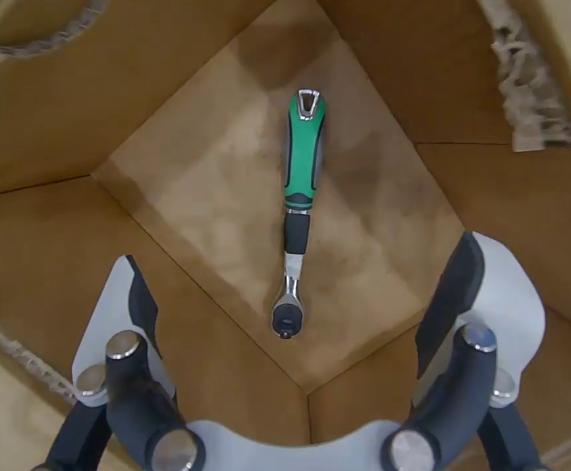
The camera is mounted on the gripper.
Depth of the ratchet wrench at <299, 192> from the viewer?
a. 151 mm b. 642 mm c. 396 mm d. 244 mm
d
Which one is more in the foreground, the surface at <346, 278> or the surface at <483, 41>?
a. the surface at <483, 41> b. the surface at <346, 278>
a
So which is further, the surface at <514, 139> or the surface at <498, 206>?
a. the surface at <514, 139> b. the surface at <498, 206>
b
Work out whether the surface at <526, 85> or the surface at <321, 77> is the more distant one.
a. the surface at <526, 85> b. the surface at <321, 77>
b
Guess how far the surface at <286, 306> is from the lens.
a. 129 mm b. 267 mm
b
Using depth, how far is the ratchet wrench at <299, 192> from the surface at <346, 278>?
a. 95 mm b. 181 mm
a
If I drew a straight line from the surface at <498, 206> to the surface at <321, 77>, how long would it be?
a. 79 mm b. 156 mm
b
